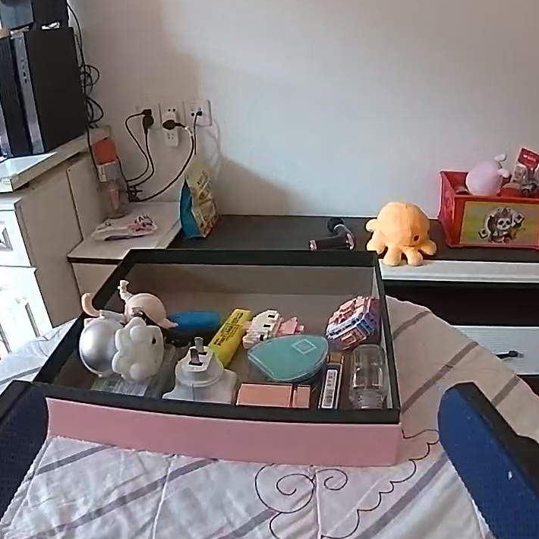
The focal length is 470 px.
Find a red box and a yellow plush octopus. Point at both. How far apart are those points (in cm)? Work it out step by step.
Red box: at (512, 219), depth ≈ 116.8 cm
Yellow plush octopus: at (401, 225), depth ≈ 117.8 cm
Offset across the image ≈ 34.9 cm
Depth offset = 117.8 − 116.8 = 1.0 cm
Distance = √(offset across the image² + depth offset²) = √(34.9² + 1.0²) = 34.9 cm
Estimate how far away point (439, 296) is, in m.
1.179
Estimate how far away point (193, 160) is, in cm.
147.6
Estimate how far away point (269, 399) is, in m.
0.321
